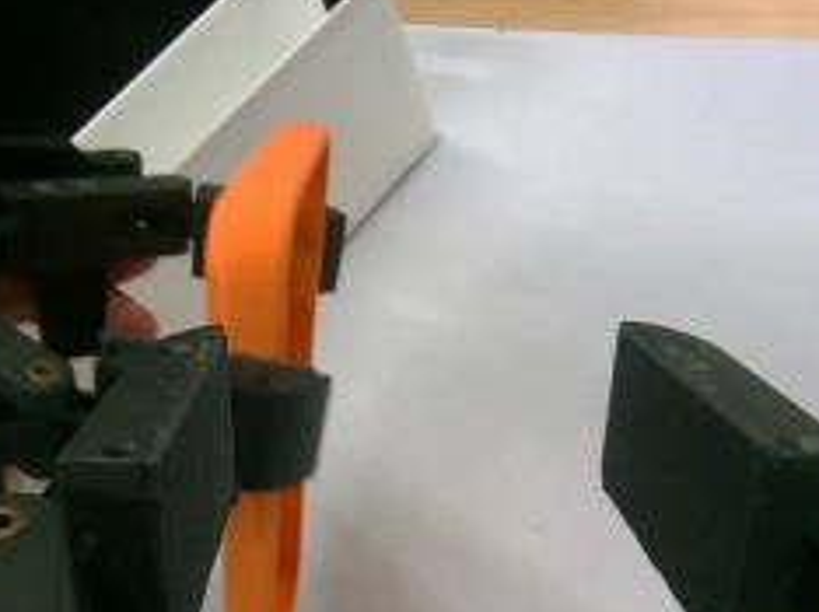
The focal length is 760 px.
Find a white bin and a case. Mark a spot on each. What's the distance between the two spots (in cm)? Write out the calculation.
White bin: pixel (281, 85), depth: about 31.9 cm
Case: pixel (260, 554), depth: about 15.8 cm
Gap in the image plane: about 16.4 cm
Depth gap = 31.9 - 15.8 = 16.1 cm
Total distance = sqrt(gap in the image plane^2 + depth gap^2) = sqrt(16.4^2 + 16.1^2) = 23.0 cm
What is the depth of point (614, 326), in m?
0.286
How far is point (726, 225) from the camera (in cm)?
29.2
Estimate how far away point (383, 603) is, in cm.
26.2
